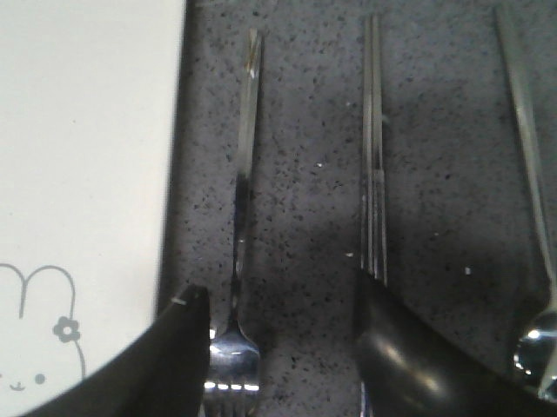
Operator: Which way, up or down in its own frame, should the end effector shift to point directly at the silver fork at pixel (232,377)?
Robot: For pointing at the silver fork at pixel (232,377), the required vertical shift in the end effector's frame is down.
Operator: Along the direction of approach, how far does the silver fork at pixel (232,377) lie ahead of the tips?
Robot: 48 mm or so.
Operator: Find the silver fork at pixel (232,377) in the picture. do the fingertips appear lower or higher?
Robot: In the picture, the fingertips appear higher than the silver fork at pixel (232,377).
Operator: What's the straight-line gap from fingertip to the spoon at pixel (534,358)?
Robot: The fingertips are 137 mm from the spoon at pixel (534,358).
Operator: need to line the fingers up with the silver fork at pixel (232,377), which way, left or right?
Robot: left
